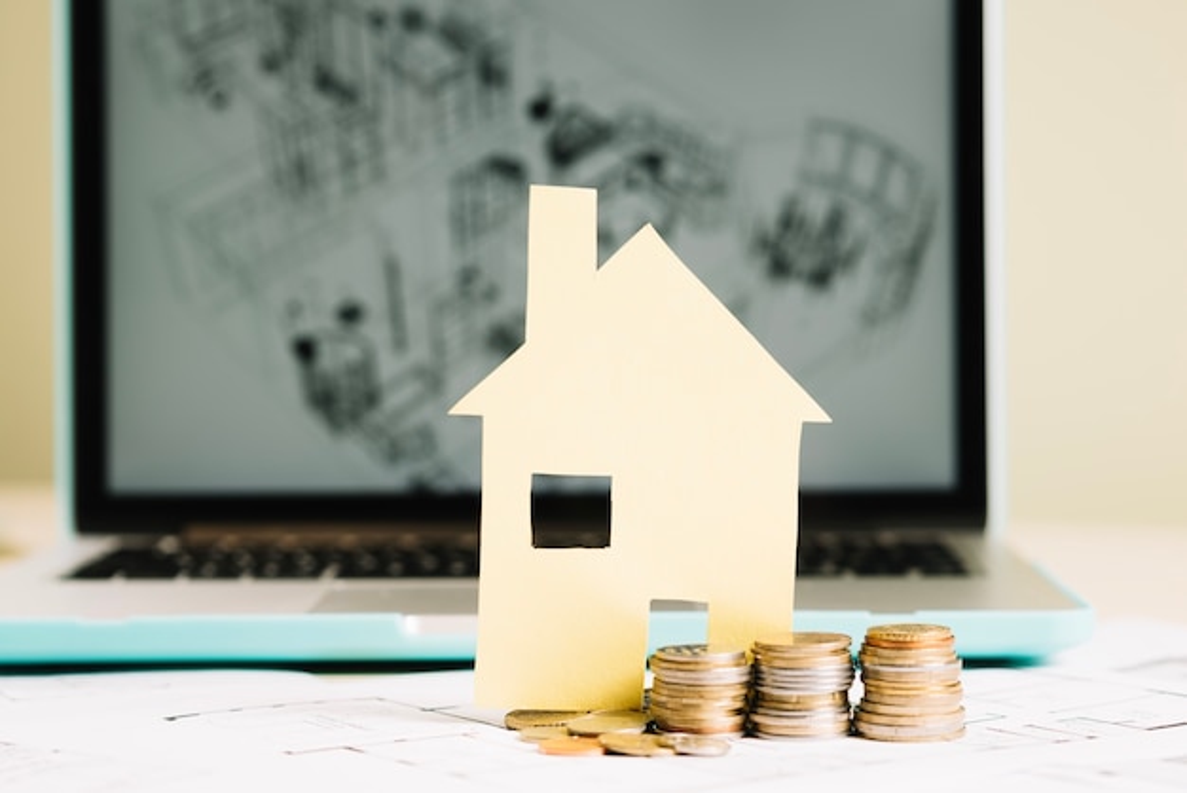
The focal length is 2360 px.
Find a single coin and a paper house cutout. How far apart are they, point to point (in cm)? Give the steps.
Single coin: pixel (911, 699), depth: about 52.4 cm
Paper house cutout: pixel (657, 456), depth: about 55.6 cm
Offset across the image: about 7.7 cm
Depth offset = 55.6 - 52.4 = 3.2 cm
Straight-line distance = sqrt(offset across the image^2 + depth offset^2) = sqrt(7.7^2 + 3.2^2) = 8.3 cm
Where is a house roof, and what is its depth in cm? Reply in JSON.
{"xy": [643, 344], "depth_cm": 55.6}
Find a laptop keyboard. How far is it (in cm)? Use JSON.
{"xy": [463, 558], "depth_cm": 71.9}
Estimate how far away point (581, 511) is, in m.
0.795
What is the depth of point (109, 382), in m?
0.807
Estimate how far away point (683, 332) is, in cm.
55.8
